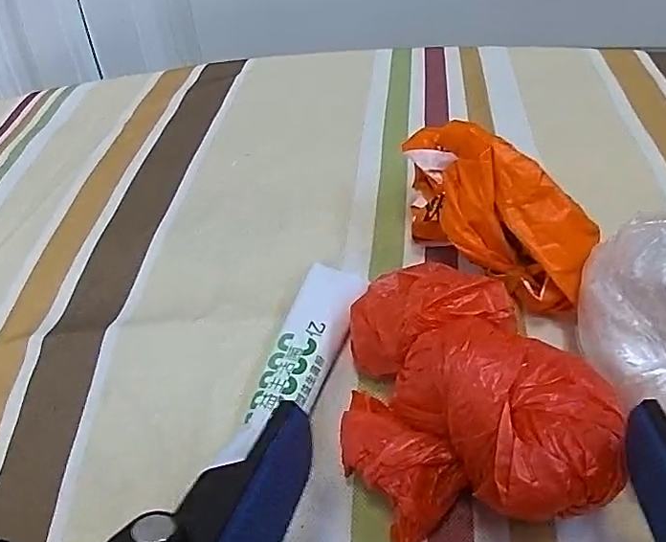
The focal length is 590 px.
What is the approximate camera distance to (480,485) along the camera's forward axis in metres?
0.12

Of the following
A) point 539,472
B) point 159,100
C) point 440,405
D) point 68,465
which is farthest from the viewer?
point 159,100

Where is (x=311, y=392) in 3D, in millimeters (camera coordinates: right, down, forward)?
(-7, 35, 170)

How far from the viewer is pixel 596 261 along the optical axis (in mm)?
151

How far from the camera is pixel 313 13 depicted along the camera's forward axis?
441 millimetres

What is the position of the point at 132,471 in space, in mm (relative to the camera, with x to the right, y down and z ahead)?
(-64, 60, 168)

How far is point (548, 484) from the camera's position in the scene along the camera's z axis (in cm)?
10.7

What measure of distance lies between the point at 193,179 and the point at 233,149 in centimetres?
2.7

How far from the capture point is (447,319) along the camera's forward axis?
0.14 metres

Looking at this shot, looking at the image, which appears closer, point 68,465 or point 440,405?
point 440,405

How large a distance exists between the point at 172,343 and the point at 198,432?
3.9 centimetres

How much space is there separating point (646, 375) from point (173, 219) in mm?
199

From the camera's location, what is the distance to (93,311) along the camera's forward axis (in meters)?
0.22

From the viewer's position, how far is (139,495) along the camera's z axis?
0.16m

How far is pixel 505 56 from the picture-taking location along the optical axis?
0.32 metres

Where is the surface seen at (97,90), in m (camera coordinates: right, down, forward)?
(-0.172, -0.123, 0.381)

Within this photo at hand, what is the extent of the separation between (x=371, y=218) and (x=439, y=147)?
0.168 ft

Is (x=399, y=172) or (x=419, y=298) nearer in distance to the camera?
(x=419, y=298)

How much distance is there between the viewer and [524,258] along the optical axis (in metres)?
0.17

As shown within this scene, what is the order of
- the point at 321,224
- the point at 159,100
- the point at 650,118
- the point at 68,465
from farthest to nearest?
the point at 159,100, the point at 650,118, the point at 321,224, the point at 68,465

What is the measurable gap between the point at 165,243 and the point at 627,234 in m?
0.18

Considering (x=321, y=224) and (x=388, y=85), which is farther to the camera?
(x=388, y=85)

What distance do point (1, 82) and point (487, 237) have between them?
478mm
